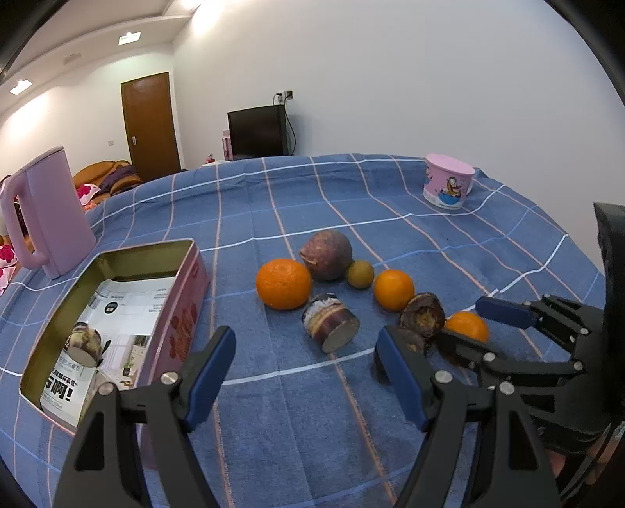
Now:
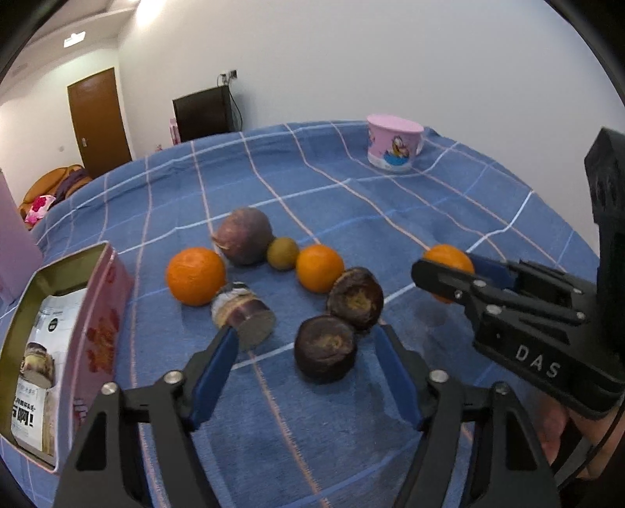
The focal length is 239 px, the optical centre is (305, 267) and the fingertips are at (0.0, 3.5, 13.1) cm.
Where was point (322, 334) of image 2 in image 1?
[400, 341]
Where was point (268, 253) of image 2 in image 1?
[349, 272]
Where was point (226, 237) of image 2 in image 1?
[315, 253]
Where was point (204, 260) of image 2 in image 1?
[296, 270]
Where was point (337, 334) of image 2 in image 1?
[413, 343]
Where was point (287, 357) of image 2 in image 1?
[364, 360]
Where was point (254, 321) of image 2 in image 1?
[344, 327]
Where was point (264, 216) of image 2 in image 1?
[347, 239]
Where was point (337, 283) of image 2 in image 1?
[410, 303]
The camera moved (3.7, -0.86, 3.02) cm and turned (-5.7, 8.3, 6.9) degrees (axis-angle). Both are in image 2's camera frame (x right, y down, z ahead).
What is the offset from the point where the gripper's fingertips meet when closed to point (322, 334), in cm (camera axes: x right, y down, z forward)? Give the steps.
In image 1: (400, 341)
Lens distortion: too large to triangulate
Depth ≈ 12.7 cm
Right of the camera = (x − centre x) × depth / focal length = (322 − 305) × 12.7 / 239 = 0.9 cm
Down from the camera = (y − centre y) × depth / focal length = (334 − 267) × 12.7 / 239 = 3.6 cm
From the fingertips = (right, down, depth) − fingertips = (0.9, 3.6, 12.7) − (0.0, 3.5, 13.1) = (0.9, 0.1, -0.4) cm
Would the fingertips close on that exact spot? yes
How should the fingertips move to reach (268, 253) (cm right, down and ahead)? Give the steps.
In image 1: (349, 272)
Lens distortion: small
Corrected for the turn = (349, 272) rotated by (5.7, -8.3, -6.9) degrees = (313, 245)
Shift in x = 313 − 268 = 45 px
Pixels from centre = 313 − 305 = 8 px
Depth = (focal length × move right − pixels from centre × move ahead) / shift = (239 × 3.7 − 8 × 3.02) / 45 = (884.3 − 24.16) / 45 = 860.14 / 45 = 19.1 cm
Right of the camera = (x − centre x) × depth / focal length = (268 − 305) × 19.1 / 239 = -3.0 cm
Down from the camera = (y − centre y) × depth / focal length = (253 − 267) × 19.1 / 239 = -1.1 cm
From the fingertips = (right, down, depth) − fingertips = (-3.0, -1.1, 19.1) − (0.0, 3.5, 13.1) = (-3.0, -4.6, 6.0) cm
Would the fingertips close on that exact spot? no
